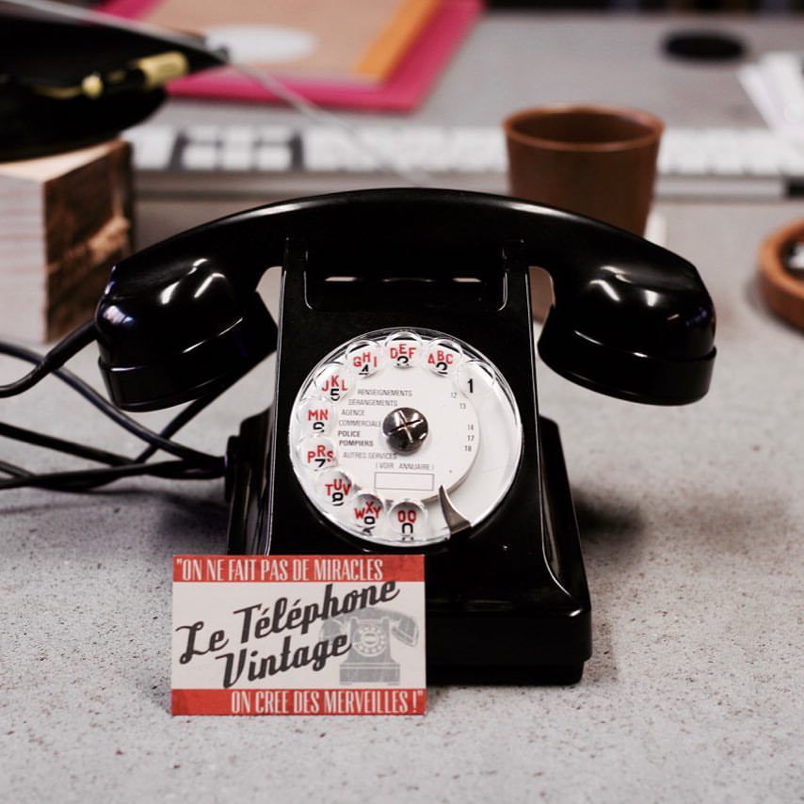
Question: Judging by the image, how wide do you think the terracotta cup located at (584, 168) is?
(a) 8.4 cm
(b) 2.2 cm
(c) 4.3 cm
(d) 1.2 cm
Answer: a

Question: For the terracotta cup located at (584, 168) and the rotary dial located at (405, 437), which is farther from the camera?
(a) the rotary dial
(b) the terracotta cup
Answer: b

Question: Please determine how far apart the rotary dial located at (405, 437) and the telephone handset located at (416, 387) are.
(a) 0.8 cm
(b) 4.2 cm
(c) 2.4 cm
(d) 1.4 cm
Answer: c

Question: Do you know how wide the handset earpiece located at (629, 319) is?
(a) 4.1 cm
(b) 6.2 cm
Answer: b

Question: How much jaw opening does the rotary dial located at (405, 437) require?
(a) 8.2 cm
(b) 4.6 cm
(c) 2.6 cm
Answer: a

